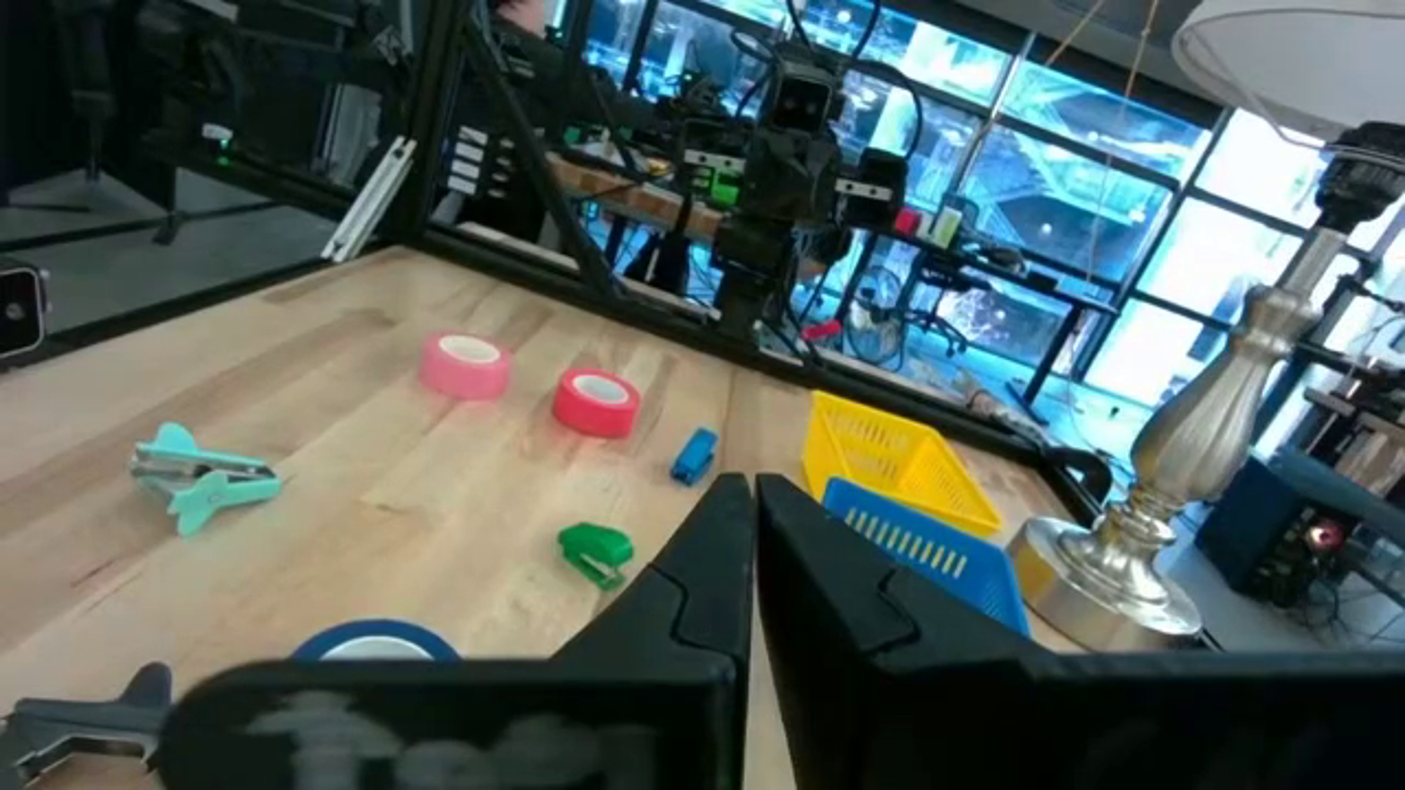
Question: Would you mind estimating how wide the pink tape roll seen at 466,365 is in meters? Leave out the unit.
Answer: 0.057

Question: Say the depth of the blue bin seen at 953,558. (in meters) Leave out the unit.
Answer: 0.426

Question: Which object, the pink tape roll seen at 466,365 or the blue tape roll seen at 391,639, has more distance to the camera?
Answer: pink tape roll

